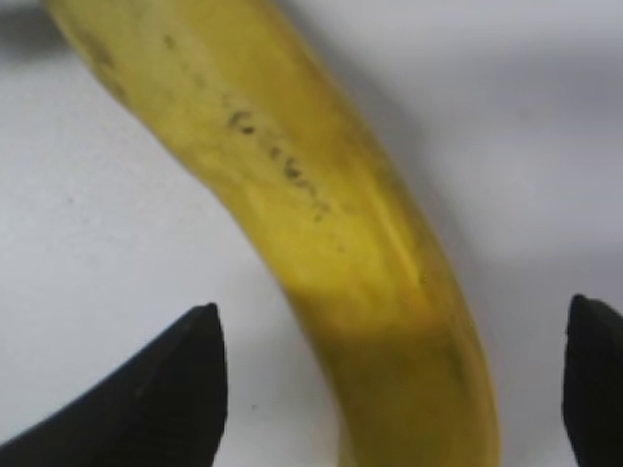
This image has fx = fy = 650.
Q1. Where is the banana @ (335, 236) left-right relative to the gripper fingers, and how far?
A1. 1.1 centimetres left

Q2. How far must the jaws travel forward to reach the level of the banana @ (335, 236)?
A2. 1.1 centimetres

